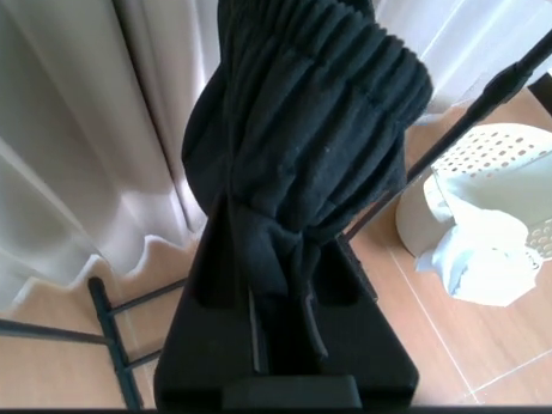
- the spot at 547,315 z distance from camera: 1.31 m.
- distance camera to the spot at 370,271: 1.29 m.
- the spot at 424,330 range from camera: 1.24 m.
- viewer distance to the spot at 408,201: 1.20 m.
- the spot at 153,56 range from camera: 0.55 m.
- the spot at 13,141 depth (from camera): 0.56 m.
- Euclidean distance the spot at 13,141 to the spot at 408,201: 1.02 m.
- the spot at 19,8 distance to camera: 0.41 m.
